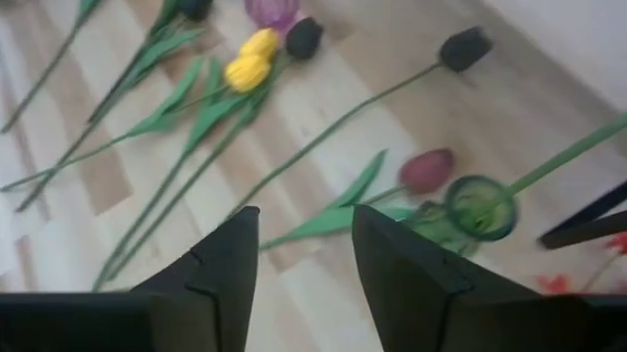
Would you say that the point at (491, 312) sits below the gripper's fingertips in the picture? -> yes
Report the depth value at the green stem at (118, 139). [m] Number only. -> 0.39
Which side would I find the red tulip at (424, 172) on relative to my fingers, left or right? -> right
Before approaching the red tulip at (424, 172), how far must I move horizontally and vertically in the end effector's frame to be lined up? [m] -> 0.13 right, then 0.07 down
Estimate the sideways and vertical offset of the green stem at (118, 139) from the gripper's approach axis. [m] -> 0.18 left, then 0.06 down
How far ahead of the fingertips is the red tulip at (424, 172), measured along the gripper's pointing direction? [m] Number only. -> 0.20
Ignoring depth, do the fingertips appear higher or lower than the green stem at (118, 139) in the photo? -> lower
